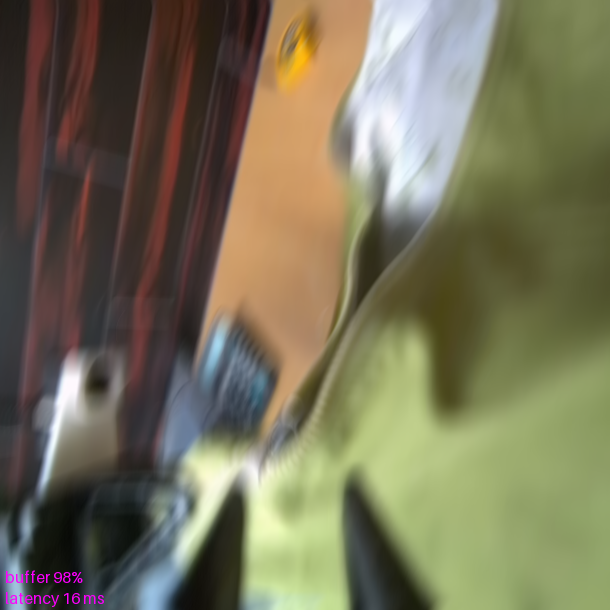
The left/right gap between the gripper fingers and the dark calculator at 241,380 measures 6.7cm to the left.
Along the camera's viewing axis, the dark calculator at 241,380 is 50.6cm out.
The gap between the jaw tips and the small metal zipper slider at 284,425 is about 8.8cm.
